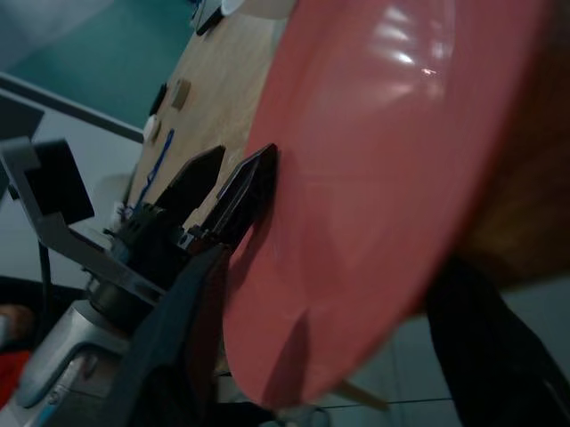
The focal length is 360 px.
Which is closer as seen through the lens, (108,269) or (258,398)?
(258,398)

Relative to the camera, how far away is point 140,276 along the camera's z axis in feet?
0.604

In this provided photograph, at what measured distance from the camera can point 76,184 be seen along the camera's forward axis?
0.183m

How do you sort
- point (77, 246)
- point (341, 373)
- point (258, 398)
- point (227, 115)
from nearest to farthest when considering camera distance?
1. point (341, 373)
2. point (258, 398)
3. point (77, 246)
4. point (227, 115)

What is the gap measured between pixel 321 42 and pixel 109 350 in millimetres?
199

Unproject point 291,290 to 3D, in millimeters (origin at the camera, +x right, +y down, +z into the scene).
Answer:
(2, 29, 143)

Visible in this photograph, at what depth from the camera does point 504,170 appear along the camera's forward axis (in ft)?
0.326

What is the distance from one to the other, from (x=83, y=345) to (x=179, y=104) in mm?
492

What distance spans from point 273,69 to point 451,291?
7.35 inches

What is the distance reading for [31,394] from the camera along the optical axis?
17.5 cm

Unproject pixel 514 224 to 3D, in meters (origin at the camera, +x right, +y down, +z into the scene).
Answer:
(0.060, 0.002, 0.097)

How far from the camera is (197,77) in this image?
564 millimetres

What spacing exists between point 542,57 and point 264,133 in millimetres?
148

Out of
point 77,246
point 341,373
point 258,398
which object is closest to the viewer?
point 341,373

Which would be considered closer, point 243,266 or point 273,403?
point 273,403

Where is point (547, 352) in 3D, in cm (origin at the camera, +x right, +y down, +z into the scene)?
(4.7, 2.5, 6.6)

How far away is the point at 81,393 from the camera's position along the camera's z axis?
17.7 cm

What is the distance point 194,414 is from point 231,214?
12.6 centimetres

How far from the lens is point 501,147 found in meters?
0.094

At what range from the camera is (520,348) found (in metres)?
0.067

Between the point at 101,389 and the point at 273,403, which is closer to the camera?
the point at 273,403

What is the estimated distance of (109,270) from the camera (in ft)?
0.602
